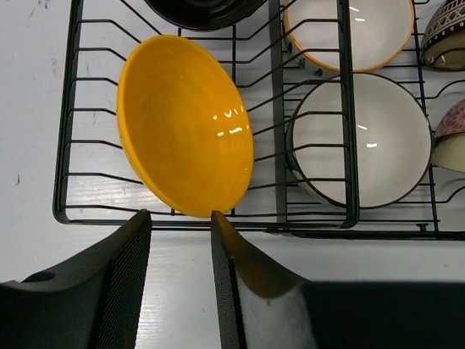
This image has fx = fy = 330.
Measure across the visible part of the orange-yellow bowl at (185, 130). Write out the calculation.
Real size ≈ 12.2 cm
Edge pixels: (161, 36), (206, 216)
Size in the image = sqrt((206 - 161)^2 + (216 - 36)^2) = 186 px
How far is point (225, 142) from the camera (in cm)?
25.6
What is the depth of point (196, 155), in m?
0.245
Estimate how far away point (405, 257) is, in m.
0.335
